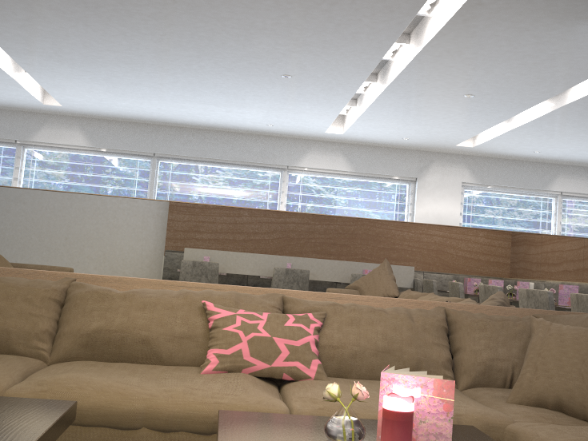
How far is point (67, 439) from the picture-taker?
1972 millimetres

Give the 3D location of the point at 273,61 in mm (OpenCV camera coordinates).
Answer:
(-176, -1356, 5966)

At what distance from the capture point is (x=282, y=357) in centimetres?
244

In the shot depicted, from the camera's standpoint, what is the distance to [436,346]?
263cm

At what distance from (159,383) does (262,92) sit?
520 centimetres

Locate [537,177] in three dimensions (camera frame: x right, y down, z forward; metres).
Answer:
(3.38, -0.60, 9.78)

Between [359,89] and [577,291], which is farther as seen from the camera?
[359,89]

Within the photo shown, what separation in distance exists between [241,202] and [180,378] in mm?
7281

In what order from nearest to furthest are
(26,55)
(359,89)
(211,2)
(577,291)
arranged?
1. (577,291)
2. (211,2)
3. (26,55)
4. (359,89)

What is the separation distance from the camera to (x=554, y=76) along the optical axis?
574 cm

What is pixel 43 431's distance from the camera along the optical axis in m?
1.44

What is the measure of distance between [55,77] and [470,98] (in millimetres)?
4156

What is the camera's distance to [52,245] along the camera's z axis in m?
2.83

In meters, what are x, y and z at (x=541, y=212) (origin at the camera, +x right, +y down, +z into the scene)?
(3.48, -0.11, 9.94)

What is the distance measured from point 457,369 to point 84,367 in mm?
1327

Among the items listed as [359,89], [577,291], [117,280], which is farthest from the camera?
[359,89]

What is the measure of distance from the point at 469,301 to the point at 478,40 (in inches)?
106

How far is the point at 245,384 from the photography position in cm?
225

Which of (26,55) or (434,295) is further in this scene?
(26,55)

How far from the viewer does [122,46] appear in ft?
19.4

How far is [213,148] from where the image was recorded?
938 centimetres

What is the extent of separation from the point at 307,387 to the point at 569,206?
861cm

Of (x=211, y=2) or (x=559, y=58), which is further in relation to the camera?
(x=559, y=58)
